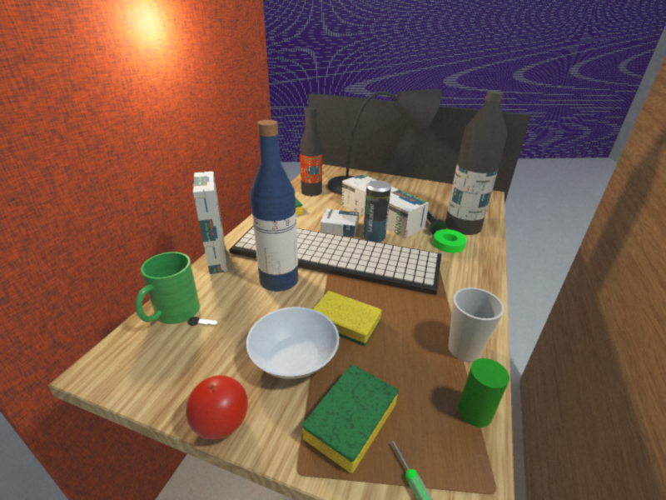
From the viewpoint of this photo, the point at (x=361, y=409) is 46.9 cm away.
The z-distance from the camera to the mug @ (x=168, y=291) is 59.4 cm.
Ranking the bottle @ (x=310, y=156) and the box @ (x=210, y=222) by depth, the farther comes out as the bottle.
